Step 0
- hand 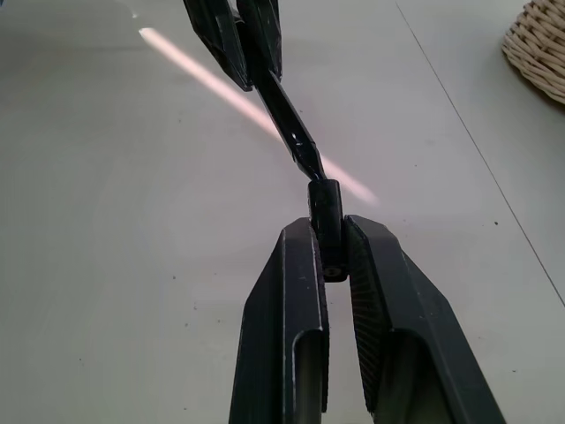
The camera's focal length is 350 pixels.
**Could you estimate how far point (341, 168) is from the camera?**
It's about 26.0 cm away.

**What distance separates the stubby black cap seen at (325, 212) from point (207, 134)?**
About 16.8 cm.

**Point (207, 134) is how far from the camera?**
25.0 cm.

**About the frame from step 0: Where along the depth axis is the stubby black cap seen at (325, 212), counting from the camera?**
10.5 cm from the camera.

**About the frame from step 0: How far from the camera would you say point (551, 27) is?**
33.5 cm from the camera.

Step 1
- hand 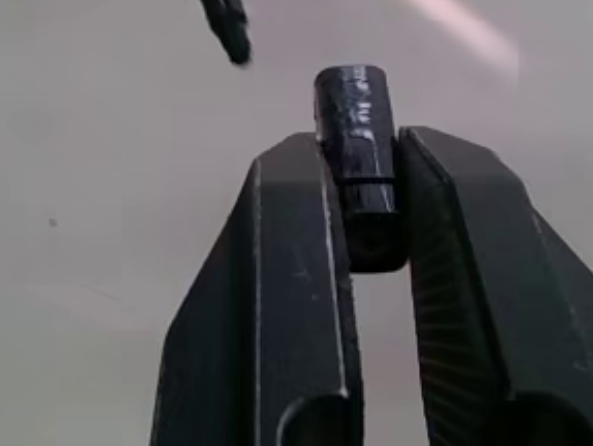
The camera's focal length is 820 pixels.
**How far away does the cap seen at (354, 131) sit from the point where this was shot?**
10.4 cm or so.

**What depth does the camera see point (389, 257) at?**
Around 9.7 cm.

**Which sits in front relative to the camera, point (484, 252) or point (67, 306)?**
It looks like point (484, 252) is nearer.

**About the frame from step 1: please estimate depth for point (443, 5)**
Depth: 25.0 cm.

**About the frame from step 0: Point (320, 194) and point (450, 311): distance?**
Best guess: 5.5 cm.

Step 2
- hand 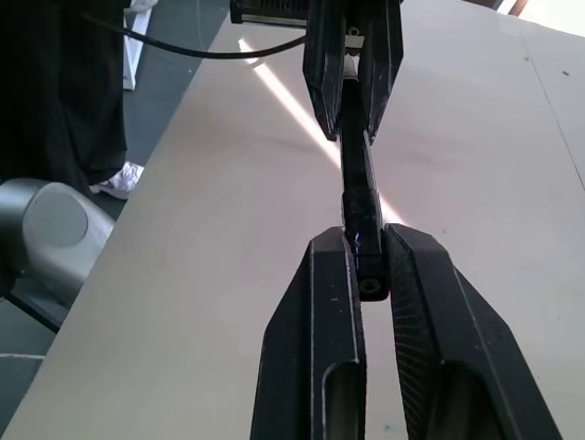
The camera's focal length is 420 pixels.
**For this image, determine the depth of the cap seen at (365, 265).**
The cap seen at (365, 265) sits about 9.5 cm away.

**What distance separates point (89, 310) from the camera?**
Approximately 23.8 cm.

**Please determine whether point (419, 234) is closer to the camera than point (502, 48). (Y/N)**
Y

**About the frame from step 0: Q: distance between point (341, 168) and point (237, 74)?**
That's roughly 13.2 cm.

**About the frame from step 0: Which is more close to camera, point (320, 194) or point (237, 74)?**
The closer one is point (320, 194).

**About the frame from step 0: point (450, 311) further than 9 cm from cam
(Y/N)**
N

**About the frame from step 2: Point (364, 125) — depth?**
Maybe 12.9 cm.

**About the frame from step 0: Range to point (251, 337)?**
6.1 cm from the camera.

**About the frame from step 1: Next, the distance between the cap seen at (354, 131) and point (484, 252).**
Around 3.6 cm.

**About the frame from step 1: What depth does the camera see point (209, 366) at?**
Roughly 6.5 cm.

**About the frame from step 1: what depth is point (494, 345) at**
It's about 6.5 cm away.

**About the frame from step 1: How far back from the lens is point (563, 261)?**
Close to 7.2 cm.

